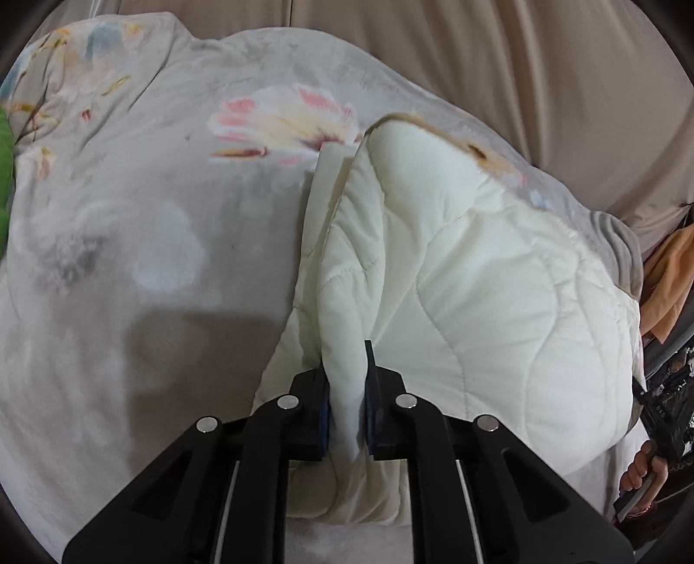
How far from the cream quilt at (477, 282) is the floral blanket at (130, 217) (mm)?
Around 269 millimetres.
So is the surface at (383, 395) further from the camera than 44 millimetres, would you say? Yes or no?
Yes.
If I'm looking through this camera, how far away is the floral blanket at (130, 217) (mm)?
Around 145 millimetres.
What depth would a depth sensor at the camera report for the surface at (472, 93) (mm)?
Around 401 millimetres.
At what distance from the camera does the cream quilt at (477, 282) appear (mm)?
Around 192 millimetres.
